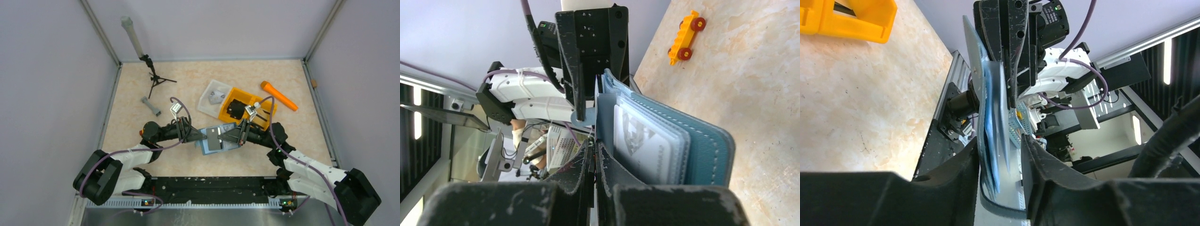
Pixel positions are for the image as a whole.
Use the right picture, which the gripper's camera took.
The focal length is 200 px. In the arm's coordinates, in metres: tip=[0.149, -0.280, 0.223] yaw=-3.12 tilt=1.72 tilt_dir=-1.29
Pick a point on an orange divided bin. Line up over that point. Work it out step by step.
Orange divided bin: at (856, 21)
Where the gripper would land: (819, 219)
Error right in the image ≈ -0.150 m (measured in the arm's xy plane; from this camera angle, the point appears right of the landing spot)
Error up in the image ≈ 0.199 m
Image right, in the arm's axes = (cos(yaw), sin(yaw)) = (cos(-3.12), sin(-3.12)) = (-1.000, -0.022)
Image up, in the arm's axes = (-sin(yaw), cos(yaw)) = (0.022, -1.000)
Move = error right × image right + error up × image up = -0.150 × (-1.000, -0.022) + 0.199 × (0.022, -1.000) = (0.154, -0.196) m
New position = tip + move = (0.149, -0.280) + (0.154, -0.196) = (0.303, -0.476) m
Length of the move = √(0.154² + (-0.196)²) = 0.249 m
Lined up already (within 0.02 m)? 0.249 ≥ 0.02, so no
